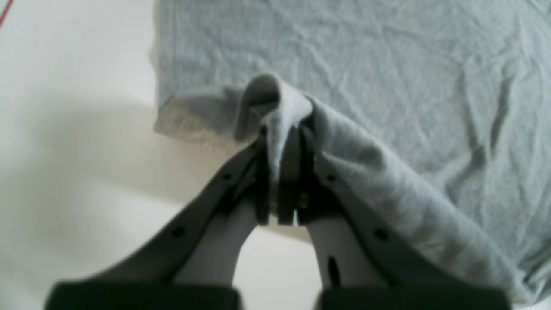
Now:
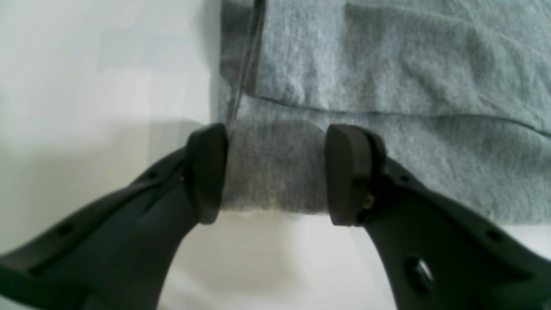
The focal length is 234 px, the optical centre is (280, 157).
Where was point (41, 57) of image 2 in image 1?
[43, 86]
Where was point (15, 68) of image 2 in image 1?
[24, 94]
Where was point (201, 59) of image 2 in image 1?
[151, 85]
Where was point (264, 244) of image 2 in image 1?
[190, 191]
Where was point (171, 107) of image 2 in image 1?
[132, 115]
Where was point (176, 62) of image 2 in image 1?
[135, 88]
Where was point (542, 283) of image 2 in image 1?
on the gripper
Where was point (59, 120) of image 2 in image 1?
[57, 125]
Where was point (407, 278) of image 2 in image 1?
on the gripper
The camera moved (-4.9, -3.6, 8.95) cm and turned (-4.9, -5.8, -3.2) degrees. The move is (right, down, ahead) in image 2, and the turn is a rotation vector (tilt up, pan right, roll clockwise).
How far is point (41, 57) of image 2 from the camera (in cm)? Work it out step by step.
Same point in image 1: (43, 86)
Lens distortion: too large to triangulate
Estimated depth ≈ 13.9 cm
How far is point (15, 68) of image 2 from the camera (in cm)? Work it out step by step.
Same point in image 1: (24, 94)
Lens distortion: too large to triangulate
Estimated depth ≈ 13.8 cm
